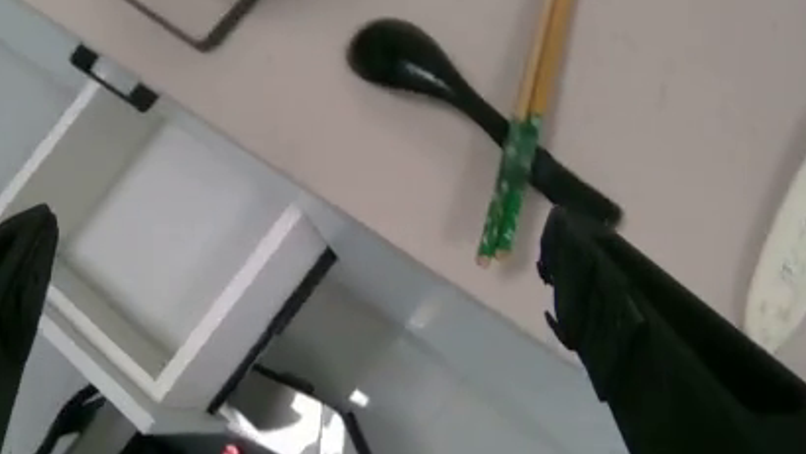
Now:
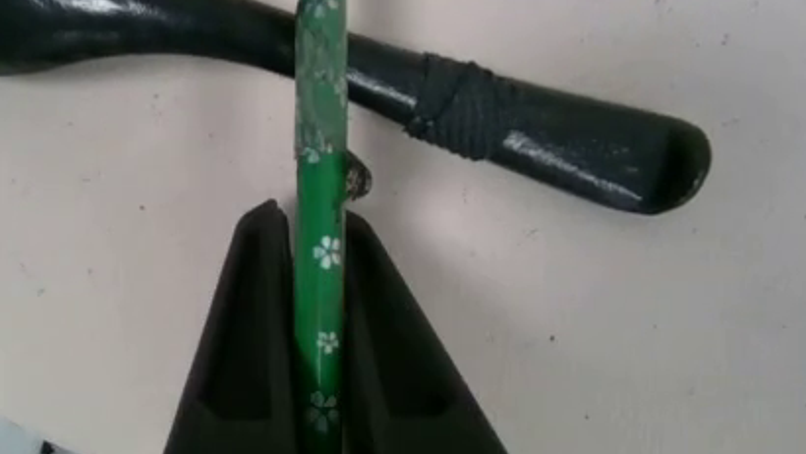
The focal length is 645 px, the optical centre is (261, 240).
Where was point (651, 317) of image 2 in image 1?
[619, 202]
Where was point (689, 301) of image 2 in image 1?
[636, 199]
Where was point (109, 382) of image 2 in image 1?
[395, 183]
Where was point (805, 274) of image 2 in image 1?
[686, 198]
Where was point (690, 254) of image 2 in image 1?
[641, 182]
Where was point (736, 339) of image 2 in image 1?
[652, 216]
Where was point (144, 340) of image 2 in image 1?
[413, 171]
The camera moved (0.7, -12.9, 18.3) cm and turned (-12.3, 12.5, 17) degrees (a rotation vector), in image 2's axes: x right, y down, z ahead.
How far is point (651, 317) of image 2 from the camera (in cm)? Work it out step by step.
Match in image 1: (619, 202)
Lens distortion: small
Corrected for the turn = (619, 202) rotated by (12.3, -12.5, -17) degrees = (422, -11)
Shift in y = -11 - 317 = -328 px
Pixels from centre = -11 - 240 = -251 px
Depth = (focal length · move down - pixels from centre · move ahead) / shift = (645 · (-12.9) - (-251) · 18.3) / (-328) = (-8320.5 - (-4593.3)) / (-328) = -3727.2 / (-328) = 11.4 cm
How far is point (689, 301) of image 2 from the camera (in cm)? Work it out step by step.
Match in image 1: (636, 199)
Lens distortion: small
Corrected for the turn = (636, 199) rotated by (12.3, -12.5, -17) degrees = (436, -17)
Shift in y = -17 - 301 = -318 px
Pixels from centre = -17 - 240 = -257 px
Depth = (focal length · move down - pixels from centre · move ahead) / shift = (645 · (-12.9) - (-257) · 18.3) / (-318) = (-8320.5 - (-4703.1)) / (-318) = -3617.4 / (-318) = 11.4 cm
